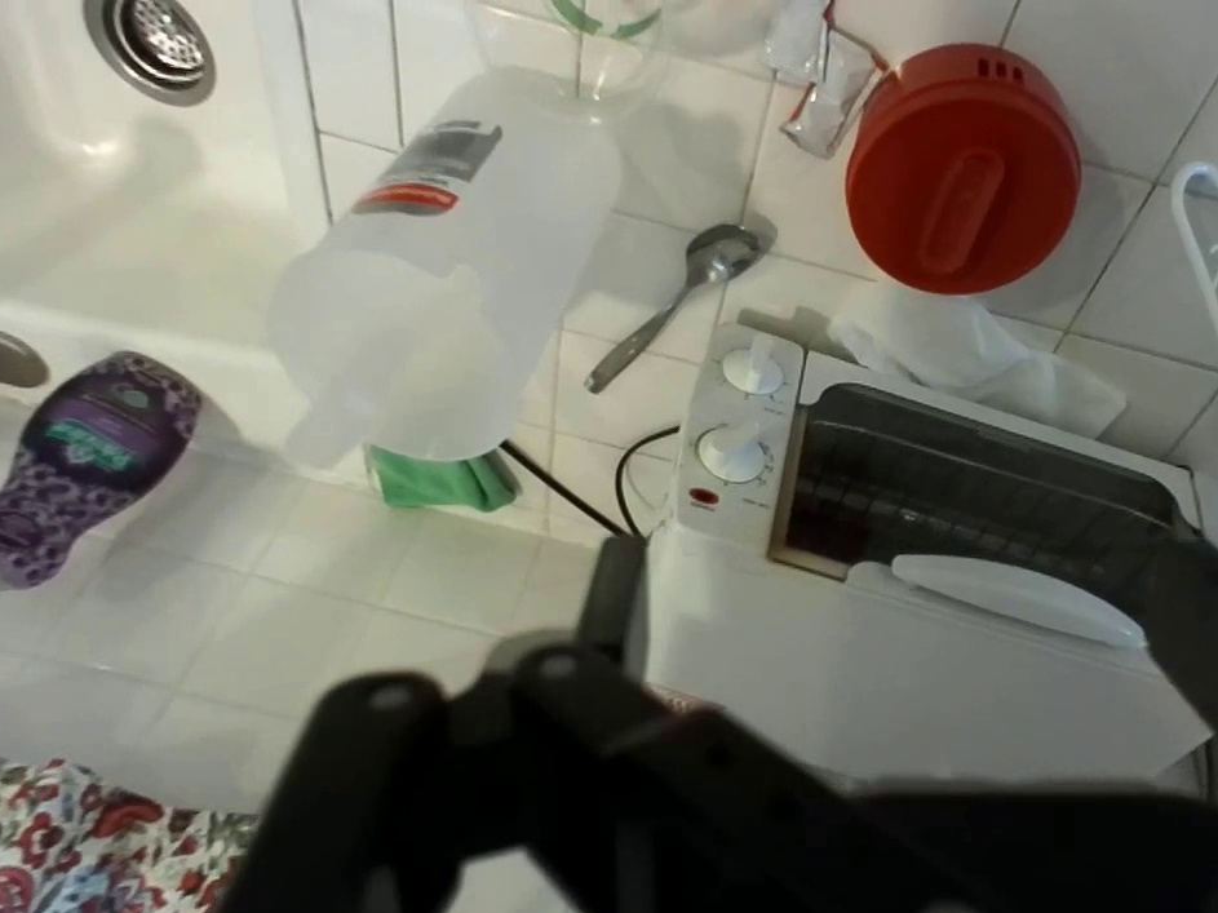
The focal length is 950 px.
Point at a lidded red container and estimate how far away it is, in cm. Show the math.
Pixel: (962, 169)
Endpoints: (857, 135), (1076, 208)
Span in pixels = sqrt((1076 - 857)^2 + (208 - 135)^2) = 231 px
Actual span ≈ 11.9 cm
Distance from the camera = focal length * actual span / span in pixels = 950 * 11.9 / 231 = 48.9 cm
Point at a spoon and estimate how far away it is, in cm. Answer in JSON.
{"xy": [723, 256], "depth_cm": 59.9}
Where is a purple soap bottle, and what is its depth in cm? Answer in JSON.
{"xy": [92, 444], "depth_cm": 73.6}
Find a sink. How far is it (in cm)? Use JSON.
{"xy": [194, 270], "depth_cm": 85.9}
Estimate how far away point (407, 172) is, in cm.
46.4
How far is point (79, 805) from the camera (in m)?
0.610
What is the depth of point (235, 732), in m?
0.717
